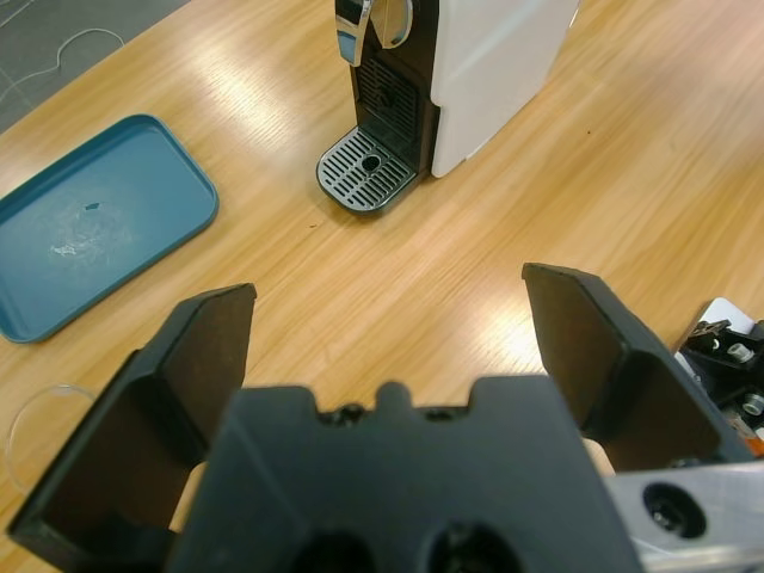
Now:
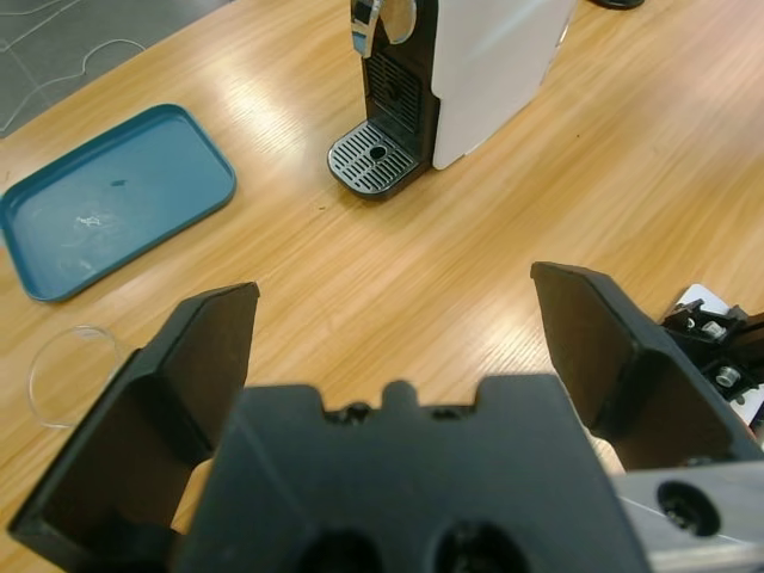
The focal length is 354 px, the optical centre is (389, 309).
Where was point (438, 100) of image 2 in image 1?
[438, 109]
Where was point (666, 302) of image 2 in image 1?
[688, 319]
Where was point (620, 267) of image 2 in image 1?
[637, 281]
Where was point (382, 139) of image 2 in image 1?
[375, 147]
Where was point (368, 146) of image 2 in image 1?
[360, 156]
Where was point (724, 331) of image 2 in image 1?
[752, 354]
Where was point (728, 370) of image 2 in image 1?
[755, 398]
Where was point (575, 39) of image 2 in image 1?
[584, 20]
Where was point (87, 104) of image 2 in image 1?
[54, 116]
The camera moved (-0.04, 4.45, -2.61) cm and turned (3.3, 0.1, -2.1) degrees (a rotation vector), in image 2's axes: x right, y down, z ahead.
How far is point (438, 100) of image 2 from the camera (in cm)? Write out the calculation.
Match in image 1: (438, 109)
Lens distortion: small
Without the rotation = (438, 109) rotated by (-3.3, -0.1, 2.1) degrees = (443, 137)
Parallax in y = 137 - 100 = 37 px
Pixels from centre = 137 - 309 = -172 px
Depth = (focal length · move down - pixels from centre · move ahead) / parallax = (354 · 4.45 - (-172) · (-2.61)) / 37 = (1575.3 - 448.92) / 37 = 1126.38 / 37 = 30.4 cm
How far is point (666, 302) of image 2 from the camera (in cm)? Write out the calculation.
Match in image 1: (688, 319)
Lens distortion: small
Without the rotation = (688, 319) rotated by (-3.3, -0.1, 2.1) degrees = (687, 350)
Parallax in y = 350 - 302 = 48 px
Pixels from centre = 350 - 309 = 41 px
Depth = (focal length · move down - pixels from centre · move ahead) / parallax = (354 · 4.45 - 41 · (-2.61)) / 48 = (1575.3 - (-107.01)) / 48 = 1682.31 / 48 = 35.0 cm
